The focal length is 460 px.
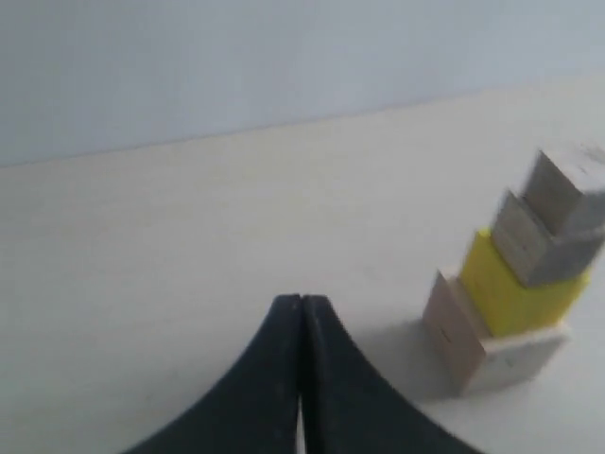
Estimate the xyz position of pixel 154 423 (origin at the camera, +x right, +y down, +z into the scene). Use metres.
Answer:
(-0.124, 0.184, 0.398)

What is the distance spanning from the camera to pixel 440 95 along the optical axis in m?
0.741

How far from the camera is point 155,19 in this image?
1.750 ft

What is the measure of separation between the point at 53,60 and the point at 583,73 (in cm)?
81.4

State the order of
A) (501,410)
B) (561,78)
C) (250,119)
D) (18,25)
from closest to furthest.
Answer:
(501,410) < (18,25) < (250,119) < (561,78)

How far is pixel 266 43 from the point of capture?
591 millimetres

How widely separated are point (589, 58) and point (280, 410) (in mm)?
892

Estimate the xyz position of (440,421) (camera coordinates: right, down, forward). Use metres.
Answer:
(0.121, 0.187, 0.407)

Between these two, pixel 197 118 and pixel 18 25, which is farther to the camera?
pixel 197 118

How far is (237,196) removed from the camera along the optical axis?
0.594 m

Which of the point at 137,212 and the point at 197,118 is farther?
the point at 197,118

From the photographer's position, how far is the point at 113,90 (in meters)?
0.584

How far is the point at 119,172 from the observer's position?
618 mm

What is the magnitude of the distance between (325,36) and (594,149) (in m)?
0.389

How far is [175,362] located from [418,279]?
0.869 ft

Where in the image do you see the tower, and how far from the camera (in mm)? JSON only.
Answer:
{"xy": [515, 285], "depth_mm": 338}

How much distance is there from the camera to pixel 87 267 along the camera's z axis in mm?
511

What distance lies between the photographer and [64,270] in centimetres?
50.7
